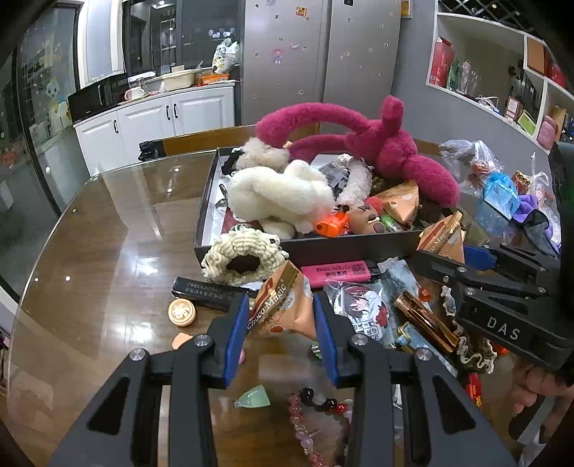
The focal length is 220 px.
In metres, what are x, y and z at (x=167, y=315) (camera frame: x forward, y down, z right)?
(0.170, 0.067, -0.101)

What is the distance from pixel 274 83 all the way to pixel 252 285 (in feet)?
3.728

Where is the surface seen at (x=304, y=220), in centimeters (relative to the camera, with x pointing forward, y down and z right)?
(20.5, -1.9, 2.1)

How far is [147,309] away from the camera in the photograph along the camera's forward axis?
0.171m

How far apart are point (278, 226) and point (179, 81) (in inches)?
63.73

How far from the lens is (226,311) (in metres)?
0.179

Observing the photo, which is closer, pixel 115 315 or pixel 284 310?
pixel 284 310

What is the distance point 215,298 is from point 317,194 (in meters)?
0.124

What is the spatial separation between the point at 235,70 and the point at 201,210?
1645 mm

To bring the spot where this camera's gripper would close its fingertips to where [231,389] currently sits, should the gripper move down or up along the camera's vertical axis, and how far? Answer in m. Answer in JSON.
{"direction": "down", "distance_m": 0.074}

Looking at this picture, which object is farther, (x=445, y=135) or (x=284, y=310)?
(x=445, y=135)

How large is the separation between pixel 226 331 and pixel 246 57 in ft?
3.927

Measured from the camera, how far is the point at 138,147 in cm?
131.0

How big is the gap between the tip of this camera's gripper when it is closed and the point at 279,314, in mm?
17

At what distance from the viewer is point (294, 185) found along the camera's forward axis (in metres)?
0.183

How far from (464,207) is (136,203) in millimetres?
597

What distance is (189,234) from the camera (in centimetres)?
24.1

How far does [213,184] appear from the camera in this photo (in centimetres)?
27.6

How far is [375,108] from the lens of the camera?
1112mm

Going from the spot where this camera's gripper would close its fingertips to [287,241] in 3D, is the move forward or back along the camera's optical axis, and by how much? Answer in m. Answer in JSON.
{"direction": "forward", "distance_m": 0.049}

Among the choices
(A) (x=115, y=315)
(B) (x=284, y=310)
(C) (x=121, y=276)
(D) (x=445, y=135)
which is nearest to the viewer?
(B) (x=284, y=310)

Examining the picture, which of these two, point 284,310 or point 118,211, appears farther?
point 118,211

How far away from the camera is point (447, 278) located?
111mm

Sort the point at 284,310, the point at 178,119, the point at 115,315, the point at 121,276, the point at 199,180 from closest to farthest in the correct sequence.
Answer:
the point at 284,310, the point at 115,315, the point at 121,276, the point at 199,180, the point at 178,119

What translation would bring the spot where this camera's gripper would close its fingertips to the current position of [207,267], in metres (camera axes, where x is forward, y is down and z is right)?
(0.037, -0.014, -0.059)

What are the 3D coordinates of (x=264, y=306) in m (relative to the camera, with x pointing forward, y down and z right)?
(0.115, 0.036, -0.009)

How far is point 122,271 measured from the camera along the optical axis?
0.198 meters
